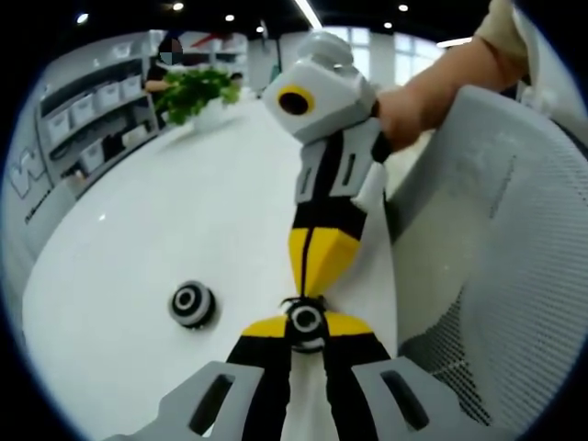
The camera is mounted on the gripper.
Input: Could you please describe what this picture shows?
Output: In a room with shelves along the wall, a gripper at the bottom and a hand-held gripper with yellow tips meet at a small round black and silver part over a white table.
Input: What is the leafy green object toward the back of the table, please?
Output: A plant.
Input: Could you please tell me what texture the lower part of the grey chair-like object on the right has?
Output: A mesh of small holes.
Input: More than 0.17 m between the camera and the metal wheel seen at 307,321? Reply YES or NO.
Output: NO
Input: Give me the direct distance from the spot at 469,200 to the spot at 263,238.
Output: approx. 0.213 m
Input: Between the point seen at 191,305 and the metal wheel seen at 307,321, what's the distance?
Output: approx. 0.091 m
